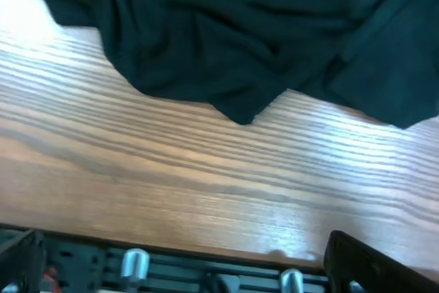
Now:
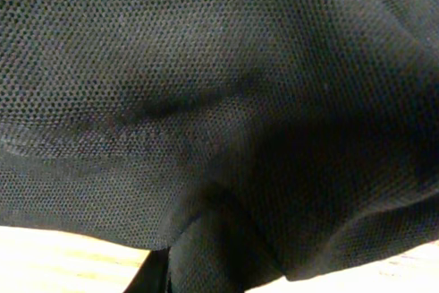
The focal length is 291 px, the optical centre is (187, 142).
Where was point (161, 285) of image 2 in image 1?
on the gripper
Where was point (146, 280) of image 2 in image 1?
on the gripper
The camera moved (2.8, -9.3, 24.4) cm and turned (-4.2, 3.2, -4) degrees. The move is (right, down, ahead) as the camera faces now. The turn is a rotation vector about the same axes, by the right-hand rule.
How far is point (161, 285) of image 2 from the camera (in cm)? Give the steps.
Same point in image 1: it moves with the camera, so can't triangulate
Depth by eye ≈ 6.2 cm
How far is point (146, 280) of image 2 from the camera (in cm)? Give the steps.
Same point in image 1: it moves with the camera, so can't triangulate
Depth by eye ≈ 6.3 cm
